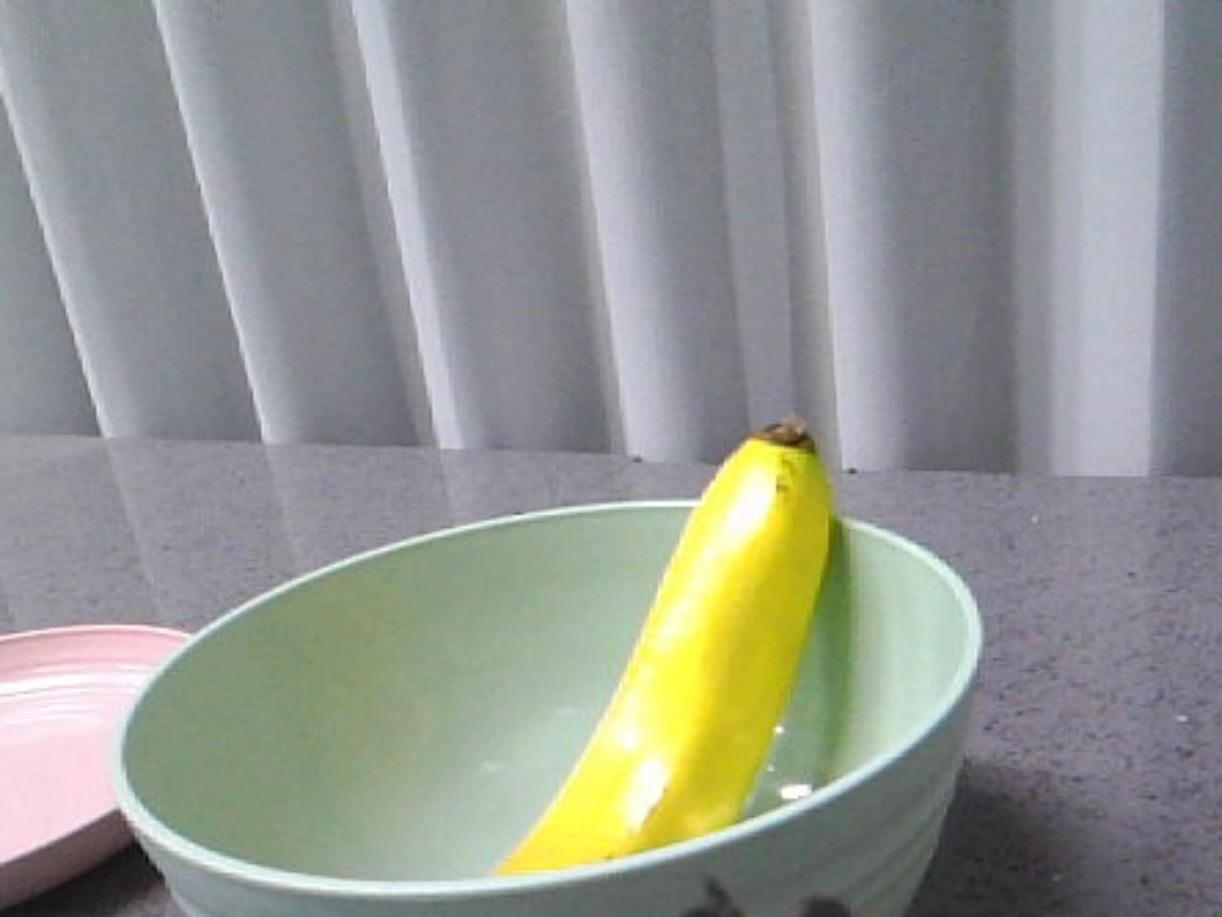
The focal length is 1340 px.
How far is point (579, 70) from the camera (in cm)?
69.3
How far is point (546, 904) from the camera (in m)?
0.23
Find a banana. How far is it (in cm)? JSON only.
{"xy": [667, 769], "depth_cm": 33.0}
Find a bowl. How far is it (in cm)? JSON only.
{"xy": [331, 769], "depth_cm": 36.9}
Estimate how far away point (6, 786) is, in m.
0.47
